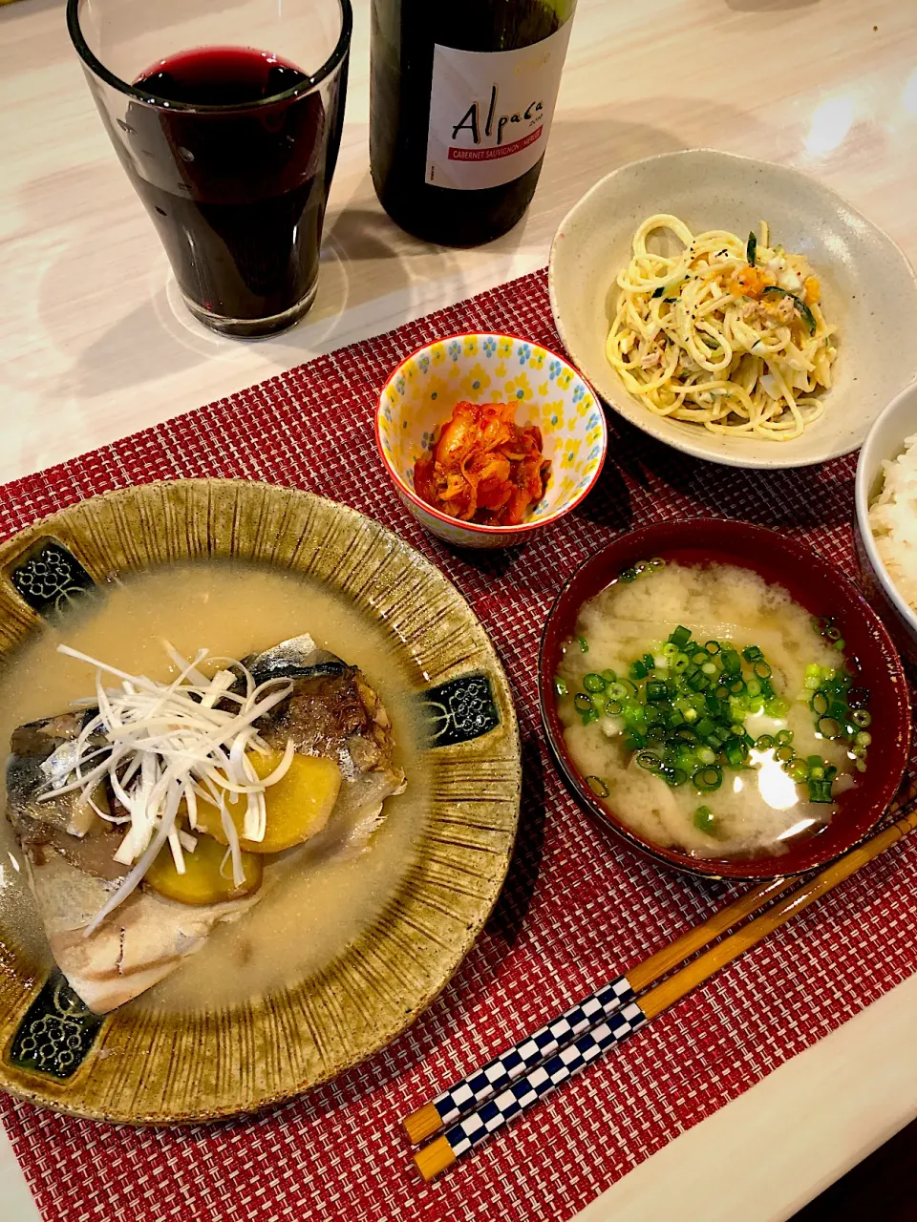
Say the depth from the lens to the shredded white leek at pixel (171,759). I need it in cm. 37.7cm
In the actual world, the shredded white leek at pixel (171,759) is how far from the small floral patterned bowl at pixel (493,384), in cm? 17.6cm
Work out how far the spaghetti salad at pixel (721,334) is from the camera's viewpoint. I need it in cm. 47.4cm
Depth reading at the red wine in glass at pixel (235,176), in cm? 40.4cm
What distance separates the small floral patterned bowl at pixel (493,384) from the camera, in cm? 45.7cm
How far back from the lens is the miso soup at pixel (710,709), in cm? 41.6cm
